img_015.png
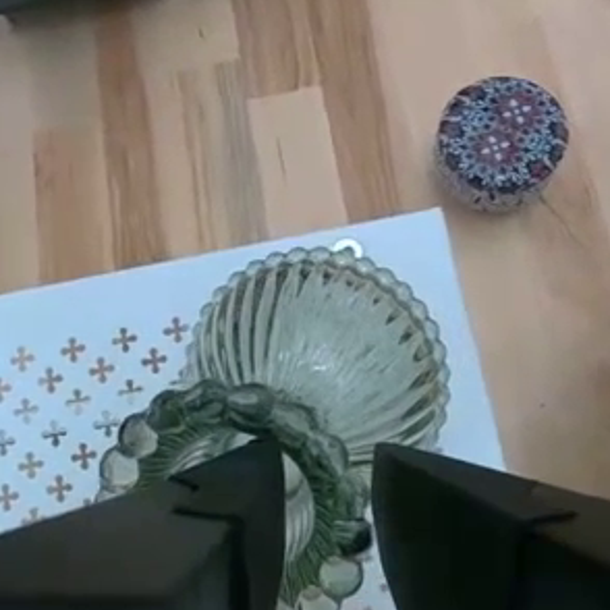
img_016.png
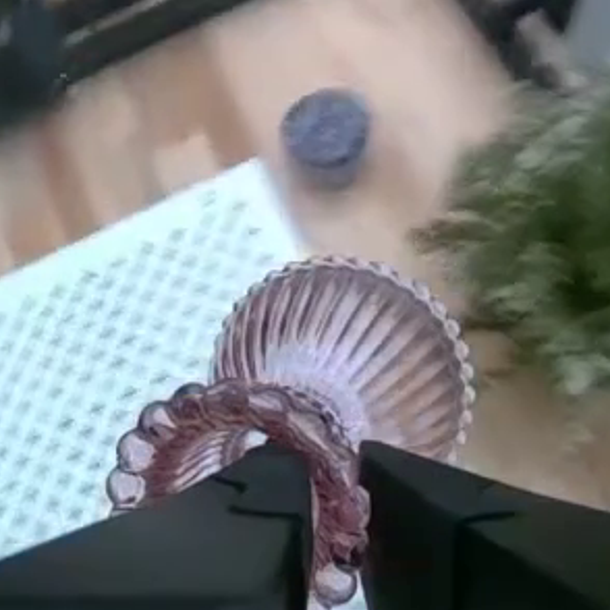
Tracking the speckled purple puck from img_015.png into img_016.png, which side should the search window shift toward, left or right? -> Left
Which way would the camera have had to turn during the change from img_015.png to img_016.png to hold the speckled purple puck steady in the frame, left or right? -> Left
